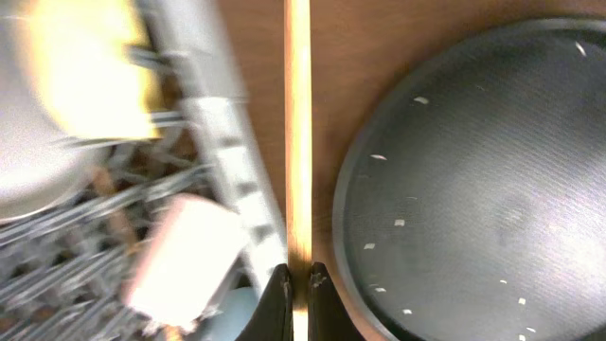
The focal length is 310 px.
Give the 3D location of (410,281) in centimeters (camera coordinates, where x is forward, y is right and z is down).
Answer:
(32.8, 11.4, 11.8)

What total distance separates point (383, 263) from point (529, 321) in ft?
0.566

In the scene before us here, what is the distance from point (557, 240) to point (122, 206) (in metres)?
0.448

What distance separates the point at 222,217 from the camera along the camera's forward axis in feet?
0.790

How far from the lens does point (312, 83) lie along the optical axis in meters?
0.297

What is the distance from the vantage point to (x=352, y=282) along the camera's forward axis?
0.326m

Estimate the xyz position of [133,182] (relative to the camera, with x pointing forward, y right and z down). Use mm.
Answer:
(315, -175, 11)

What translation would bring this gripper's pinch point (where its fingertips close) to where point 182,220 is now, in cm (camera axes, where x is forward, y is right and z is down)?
(14.4, -9.4, 0.4)

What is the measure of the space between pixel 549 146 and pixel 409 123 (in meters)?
0.136

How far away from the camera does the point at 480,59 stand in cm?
27.9

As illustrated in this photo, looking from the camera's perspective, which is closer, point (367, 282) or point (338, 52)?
point (338, 52)

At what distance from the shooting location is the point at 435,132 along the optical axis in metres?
0.295

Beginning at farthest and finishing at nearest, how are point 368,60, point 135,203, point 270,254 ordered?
point 135,203 → point 368,60 → point 270,254

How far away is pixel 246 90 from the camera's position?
0.986 feet

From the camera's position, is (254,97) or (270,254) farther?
(254,97)

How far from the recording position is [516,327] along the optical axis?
1.089 ft

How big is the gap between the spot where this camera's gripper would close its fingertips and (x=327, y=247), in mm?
239

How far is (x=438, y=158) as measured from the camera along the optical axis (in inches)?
11.79

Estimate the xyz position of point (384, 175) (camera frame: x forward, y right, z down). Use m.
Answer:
(0.306, 0.081, 0.004)

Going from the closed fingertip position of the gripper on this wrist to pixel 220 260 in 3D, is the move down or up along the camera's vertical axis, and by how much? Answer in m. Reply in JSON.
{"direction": "down", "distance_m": 0.038}

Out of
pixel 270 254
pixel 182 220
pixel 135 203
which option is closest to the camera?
pixel 182 220

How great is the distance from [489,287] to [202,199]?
306 millimetres

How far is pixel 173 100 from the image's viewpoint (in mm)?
292

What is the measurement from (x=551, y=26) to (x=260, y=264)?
0.318 metres

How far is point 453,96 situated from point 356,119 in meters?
0.092

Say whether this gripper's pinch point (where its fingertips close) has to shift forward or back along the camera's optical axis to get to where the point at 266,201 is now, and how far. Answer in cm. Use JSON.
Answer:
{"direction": "forward", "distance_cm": 18.1}
